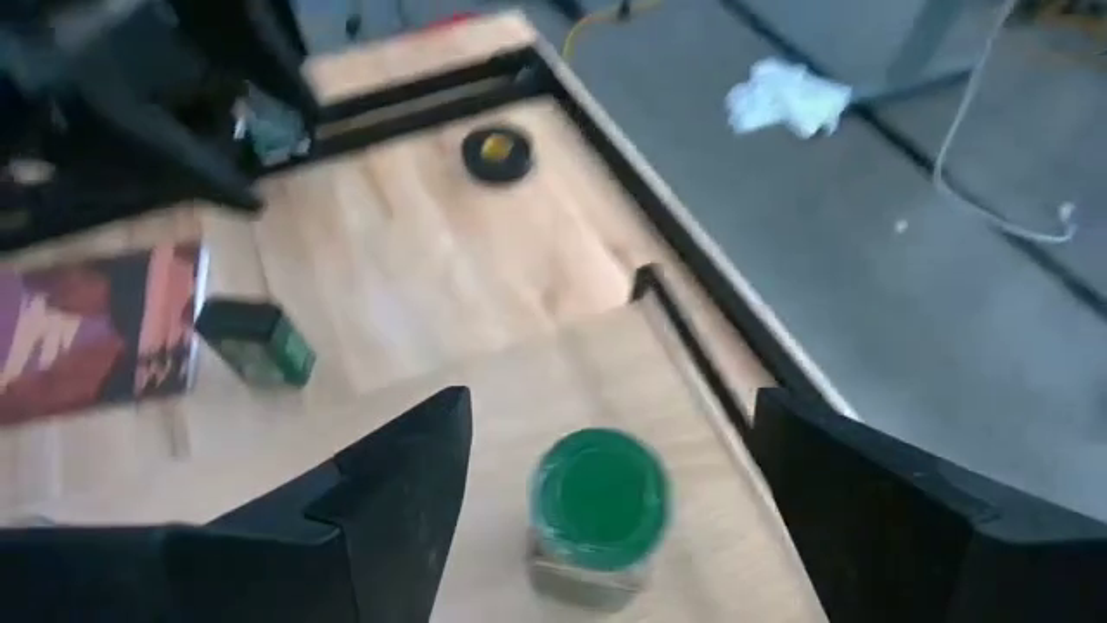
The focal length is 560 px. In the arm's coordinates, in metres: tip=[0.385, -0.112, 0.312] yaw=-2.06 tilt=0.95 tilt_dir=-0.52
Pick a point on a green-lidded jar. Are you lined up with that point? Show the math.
Green-lidded jar: pixel (595, 494)
Spot straight below the gripper: (589, 511)
Gap right in the picture ≈ 0.002 m
Gap up in the picture ≈ 0.005 m
Picture right, in the arm's axes = (cos(yaw), sin(yaw)) = (cos(-2.06), sin(-2.06)) = (-0.470, -0.883)
Picture up, in the arm's axes = (-sin(yaw), cos(yaw)) = (0.883, -0.470)
Move = gap right × picture right + gap up × picture up = 0.002 × (-0.470, -0.883) + 0.005 × (0.883, -0.470) = (0.003, -0.004) m
Goal = tip + move = (0.385, -0.112) + (0.003, -0.004) = (0.388, -0.116) m
Distance to move = √(0.003² + (-0.004)²) = 0.005 m
Lined up (within 0.02 m)? 0.005 < 0.02, so yes
